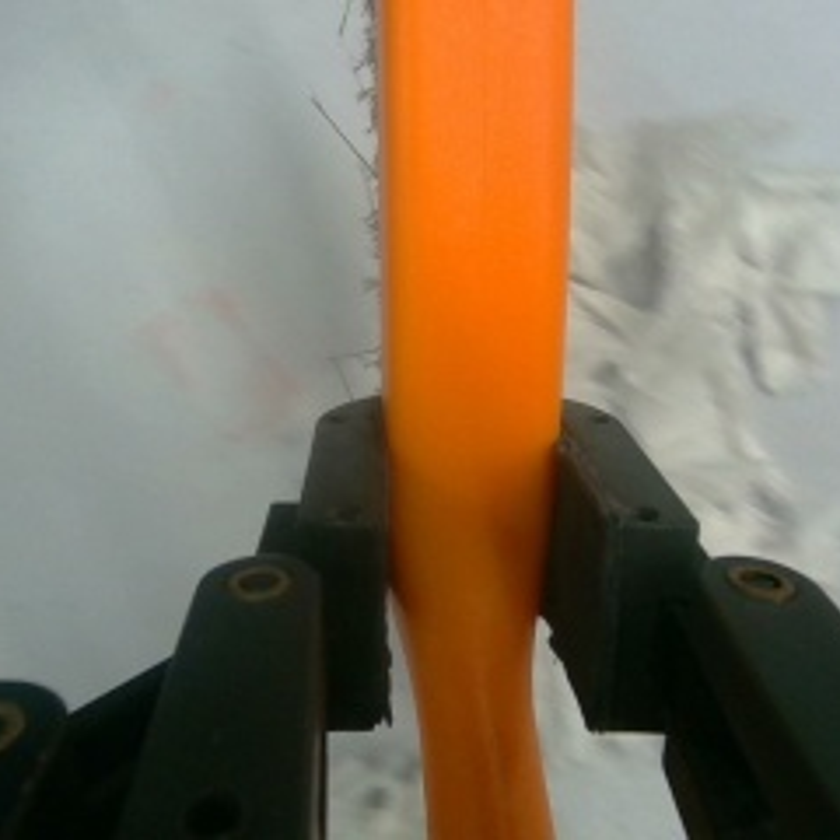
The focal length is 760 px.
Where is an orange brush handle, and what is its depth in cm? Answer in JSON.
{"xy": [474, 57], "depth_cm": 8.1}
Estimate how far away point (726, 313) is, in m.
0.212
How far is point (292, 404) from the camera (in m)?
0.217
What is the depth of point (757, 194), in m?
0.220
